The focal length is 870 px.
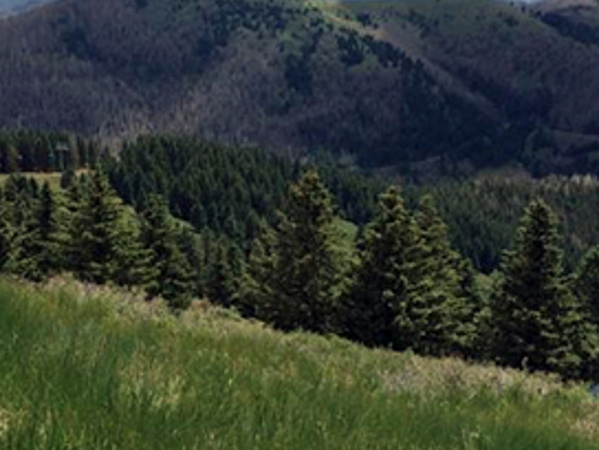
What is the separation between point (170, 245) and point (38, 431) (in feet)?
203

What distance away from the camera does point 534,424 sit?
9875mm

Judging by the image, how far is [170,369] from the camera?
7.00 meters

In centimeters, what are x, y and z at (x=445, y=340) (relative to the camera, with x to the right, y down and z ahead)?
(784, 644, 4905)

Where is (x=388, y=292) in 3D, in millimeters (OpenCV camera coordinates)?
(4469, 3570, 46116)

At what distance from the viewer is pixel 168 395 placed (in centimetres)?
574

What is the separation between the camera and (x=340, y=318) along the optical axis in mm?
48843

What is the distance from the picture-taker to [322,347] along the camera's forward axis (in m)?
17.0

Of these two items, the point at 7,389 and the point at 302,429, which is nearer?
the point at 7,389

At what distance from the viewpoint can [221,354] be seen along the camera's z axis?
9402 millimetres

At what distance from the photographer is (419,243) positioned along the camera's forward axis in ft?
155

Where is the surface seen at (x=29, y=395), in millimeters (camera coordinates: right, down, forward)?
(-1576, 1001, 4895)

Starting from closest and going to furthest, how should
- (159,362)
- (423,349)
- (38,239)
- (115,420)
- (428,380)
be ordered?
(115,420) < (159,362) < (428,380) < (423,349) < (38,239)

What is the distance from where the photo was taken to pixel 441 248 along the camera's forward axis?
176ft

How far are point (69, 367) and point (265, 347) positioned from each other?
6604 millimetres

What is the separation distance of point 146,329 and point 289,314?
4379 centimetres

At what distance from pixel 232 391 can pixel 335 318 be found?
4316 cm

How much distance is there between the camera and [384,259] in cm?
4673

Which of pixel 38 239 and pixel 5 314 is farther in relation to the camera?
pixel 38 239

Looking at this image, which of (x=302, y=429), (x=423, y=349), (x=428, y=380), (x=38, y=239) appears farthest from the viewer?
(x=38, y=239)

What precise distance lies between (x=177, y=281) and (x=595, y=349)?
3003 centimetres

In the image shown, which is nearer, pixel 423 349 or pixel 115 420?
pixel 115 420

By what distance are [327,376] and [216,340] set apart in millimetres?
1770
